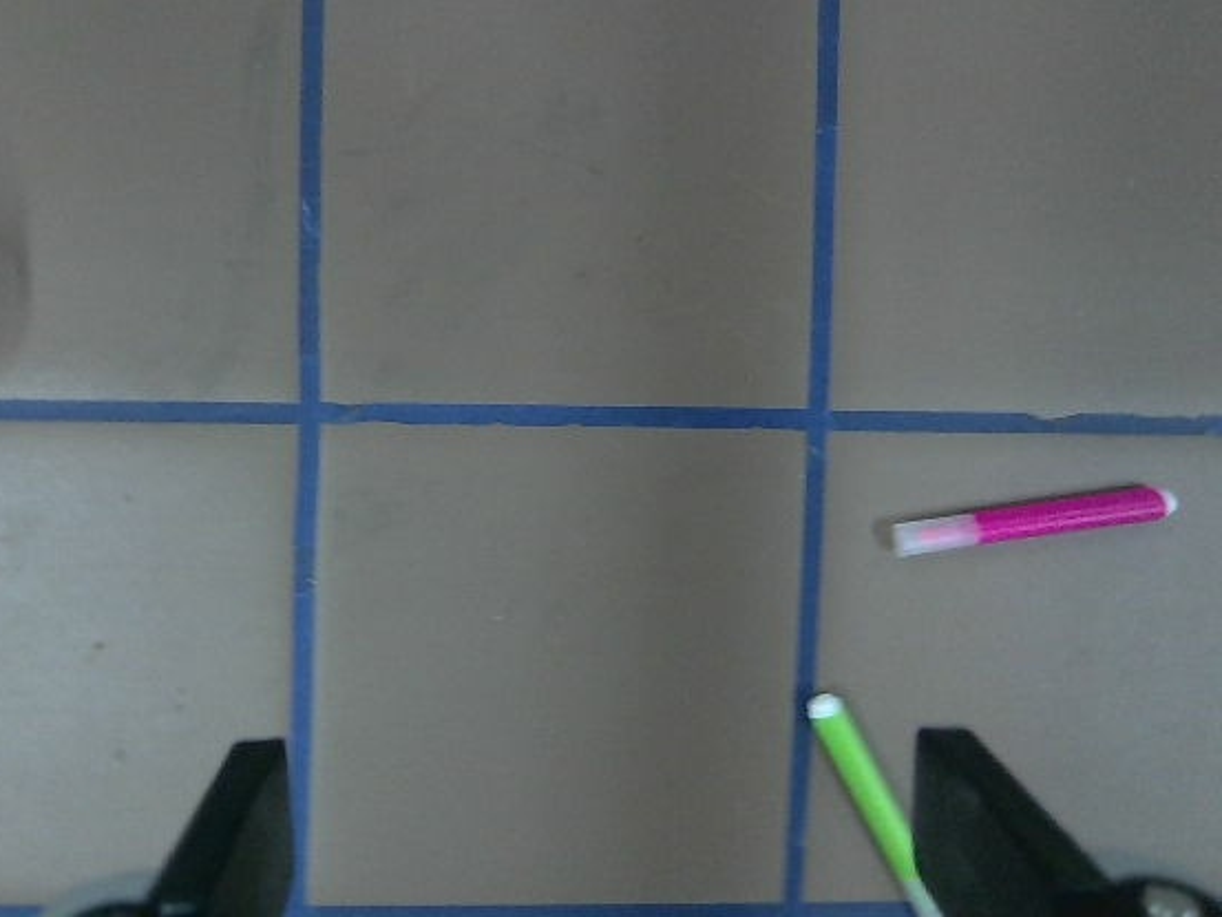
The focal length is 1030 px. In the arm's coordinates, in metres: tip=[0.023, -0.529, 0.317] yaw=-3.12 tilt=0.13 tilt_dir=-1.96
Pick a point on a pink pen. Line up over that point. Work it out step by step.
Pink pen: pixel (1141, 502)
Going straight down, the gripper lands at: (510, 519)
Offset right in the picture ≈ 0.300 m
Offset up in the picture ≈ 0.002 m
Picture right, in the arm's axes = (cos(yaw), sin(yaw)) = (cos(-3.12), sin(-3.12)) = (-1.000, -0.022)
Picture up, in the arm's axes = (-sin(yaw), cos(yaw)) = (0.022, -1.000)
Move = offset right × picture right + offset up × picture up = 0.300 × (-1.000, -0.022) + 0.002 × (0.022, -1.000) = (-0.300, -0.009) m
Target = tip + move = (0.023, -0.529) + (-0.300, -0.009) = (-0.277, -0.538) m
Length of the move = √((-0.300)² + (-0.009)²) = 0.300 m
Already lined up (within 0.02 m)? 0.300 ≥ 0.02, so no
